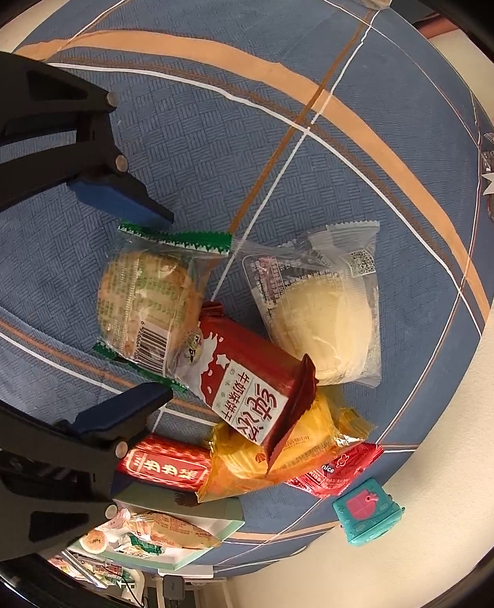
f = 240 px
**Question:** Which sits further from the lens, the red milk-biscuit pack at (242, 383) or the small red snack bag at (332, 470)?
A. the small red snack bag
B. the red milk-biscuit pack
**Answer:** A. the small red snack bag

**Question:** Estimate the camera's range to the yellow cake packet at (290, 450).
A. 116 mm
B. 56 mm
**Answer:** A. 116 mm

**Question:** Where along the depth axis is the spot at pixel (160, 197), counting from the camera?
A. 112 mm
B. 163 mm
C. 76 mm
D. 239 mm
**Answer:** A. 112 mm

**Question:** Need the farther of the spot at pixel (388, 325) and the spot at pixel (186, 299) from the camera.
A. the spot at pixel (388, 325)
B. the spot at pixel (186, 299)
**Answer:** A. the spot at pixel (388, 325)

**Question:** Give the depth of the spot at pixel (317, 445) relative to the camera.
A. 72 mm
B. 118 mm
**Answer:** B. 118 mm

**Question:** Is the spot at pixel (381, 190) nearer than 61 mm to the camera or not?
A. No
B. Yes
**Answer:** A. No

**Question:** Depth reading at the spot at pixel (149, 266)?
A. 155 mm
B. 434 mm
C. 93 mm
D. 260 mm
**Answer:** C. 93 mm

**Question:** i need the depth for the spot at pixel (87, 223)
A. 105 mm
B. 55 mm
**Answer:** A. 105 mm

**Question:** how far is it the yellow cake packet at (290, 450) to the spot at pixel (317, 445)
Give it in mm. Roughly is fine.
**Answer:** 16 mm.

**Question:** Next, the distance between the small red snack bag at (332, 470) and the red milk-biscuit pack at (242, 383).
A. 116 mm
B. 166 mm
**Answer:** A. 116 mm

